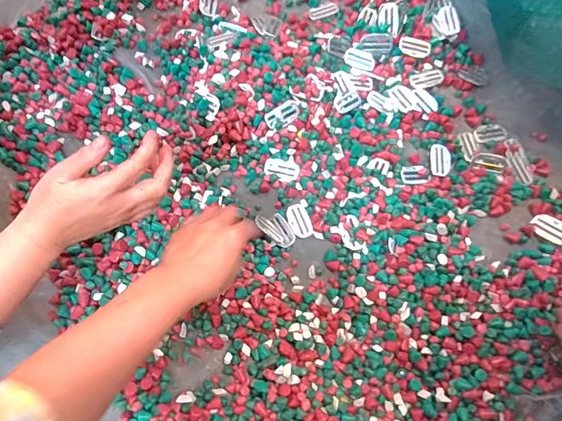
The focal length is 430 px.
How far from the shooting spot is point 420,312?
547 millimetres

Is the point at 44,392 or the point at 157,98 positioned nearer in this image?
the point at 44,392

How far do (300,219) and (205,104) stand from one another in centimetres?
20.5

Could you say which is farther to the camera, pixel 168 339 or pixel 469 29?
pixel 469 29

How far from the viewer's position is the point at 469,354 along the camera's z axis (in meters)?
0.542

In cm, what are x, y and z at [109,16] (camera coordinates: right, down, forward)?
(-26.0, -29.3, 64.2)

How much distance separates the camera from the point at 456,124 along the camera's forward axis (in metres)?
0.665

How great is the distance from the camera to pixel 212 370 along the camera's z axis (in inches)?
20.03

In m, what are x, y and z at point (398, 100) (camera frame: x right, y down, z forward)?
(0.165, -0.158, 0.652)

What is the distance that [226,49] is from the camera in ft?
2.064

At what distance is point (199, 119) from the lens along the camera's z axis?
592 millimetres

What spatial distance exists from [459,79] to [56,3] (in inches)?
24.29

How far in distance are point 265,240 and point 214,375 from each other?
7.10 inches

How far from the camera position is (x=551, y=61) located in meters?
0.678

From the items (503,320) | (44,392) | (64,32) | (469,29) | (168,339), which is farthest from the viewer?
(469,29)

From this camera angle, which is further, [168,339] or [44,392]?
[168,339]

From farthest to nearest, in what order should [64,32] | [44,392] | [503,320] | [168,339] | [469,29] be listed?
[469,29] > [64,32] > [503,320] > [168,339] > [44,392]

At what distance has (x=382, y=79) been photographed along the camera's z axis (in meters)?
0.662

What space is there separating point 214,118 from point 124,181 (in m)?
0.236

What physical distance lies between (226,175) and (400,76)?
0.300 m

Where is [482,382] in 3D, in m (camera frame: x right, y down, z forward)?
(0.238, 0.206, 0.535)

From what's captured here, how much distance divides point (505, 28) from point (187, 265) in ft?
1.868

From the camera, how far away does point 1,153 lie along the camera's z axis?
55.0 centimetres
